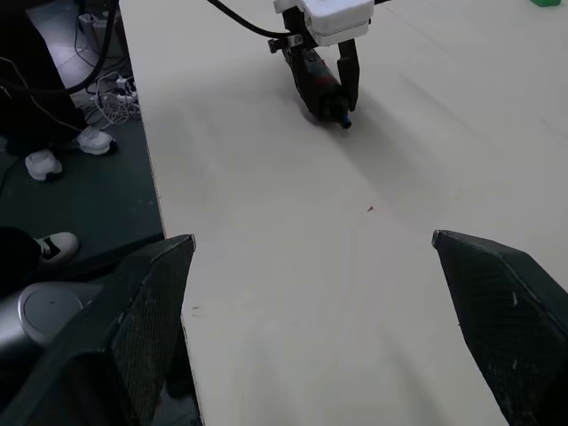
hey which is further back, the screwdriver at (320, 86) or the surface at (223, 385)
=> the screwdriver at (320, 86)
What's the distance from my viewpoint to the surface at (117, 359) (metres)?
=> roughly 0.058 m
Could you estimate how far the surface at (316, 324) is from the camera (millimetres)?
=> roughly 234 mm
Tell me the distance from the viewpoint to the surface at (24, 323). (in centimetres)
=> roughly 34.8 cm
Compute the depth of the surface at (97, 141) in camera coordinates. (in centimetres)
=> roughly 130.3 cm
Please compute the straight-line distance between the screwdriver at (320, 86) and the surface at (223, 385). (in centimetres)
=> roughly 27.3 cm
